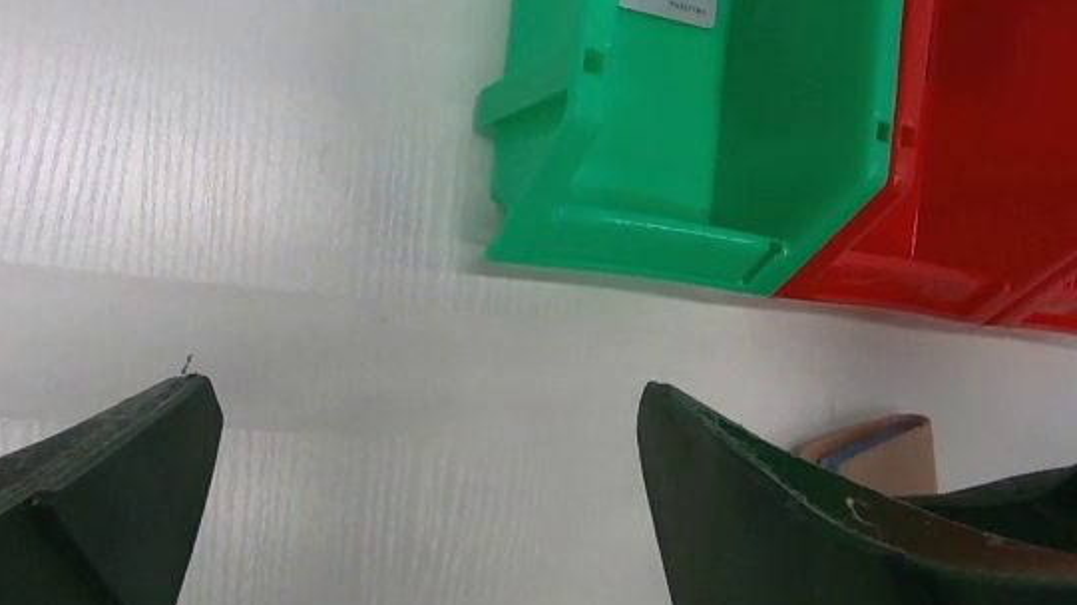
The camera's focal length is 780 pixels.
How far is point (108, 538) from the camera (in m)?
0.103
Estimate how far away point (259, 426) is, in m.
0.266
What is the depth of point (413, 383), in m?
0.284
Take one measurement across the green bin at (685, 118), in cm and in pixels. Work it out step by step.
Real size: about 13.0 cm
Edge pixels: (512, 25), (896, 63)
Size in pixels = sqrt((896 - 512)^2 + (63 - 25)^2) = 386 px
